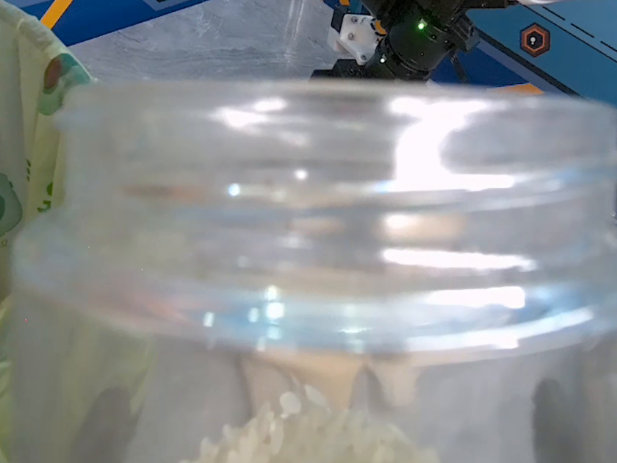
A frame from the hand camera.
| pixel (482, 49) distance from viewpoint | 72.9 cm |
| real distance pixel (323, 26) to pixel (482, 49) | 25.3 cm |
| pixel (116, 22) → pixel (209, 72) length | 15.5 cm |
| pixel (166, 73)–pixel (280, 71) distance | 15.0 cm |
